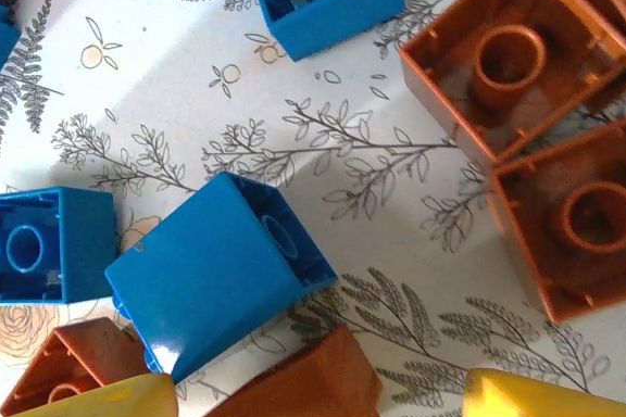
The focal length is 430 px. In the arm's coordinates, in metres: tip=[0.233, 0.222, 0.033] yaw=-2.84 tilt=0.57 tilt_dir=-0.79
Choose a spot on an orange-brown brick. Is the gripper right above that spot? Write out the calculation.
Orange-brown brick: pixel (290, 411)
Spot straight below the gripper: (320, 392)
Error right in the image ≈ -0.003 m
Error up in the image ≈ -0.001 m
Image right, in the arm's axes = (cos(yaw), sin(yaw)) = (cos(-2.84), sin(-2.84)) = (-0.955, -0.297)
Image up, in the arm's axes = (-sin(yaw), cos(yaw)) = (0.297, -0.955)
Move = error right * image right + error up * image up = -0.003 * (-0.955, -0.297) + (-0.001) * (0.297, -0.955) = (0.003, 0.002) m
New position = tip + move = (0.233, 0.222) + (0.003, 0.002) = (0.236, 0.224) m
Length of the move = sqrt(0.003^2 + 0.002^2) = 0.004 m
Lined up (within 0.02 m)? 0.004 < 0.02, so yes
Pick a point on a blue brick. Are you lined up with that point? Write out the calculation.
Blue brick: pixel (214, 275)
Spot straight below the gripper: (320, 392)
Error right in the image ≈ -0.020 m
Error up in the image ≈ 0.026 m
Image right, in the arm's axes = (cos(yaw), sin(yaw)) = (cos(-2.84), sin(-2.84)) = (-0.955, -0.297)
Image up, in the arm's axes = (-sin(yaw), cos(yaw)) = (0.297, -0.955)
Move = error right * image right + error up * image up = -0.020 * (-0.955, -0.297) + 0.026 * (0.297, -0.955) = (0.027, -0.019) m
New position = tip + move = (0.233, 0.222) + (0.027, -0.019) = (0.260, 0.203) m
Length of the move = sqrt(0.027^2 + (-0.019)^2) = 0.033 m
Lined up (within 0.02 m)? 0.033 >= 0.02, so no
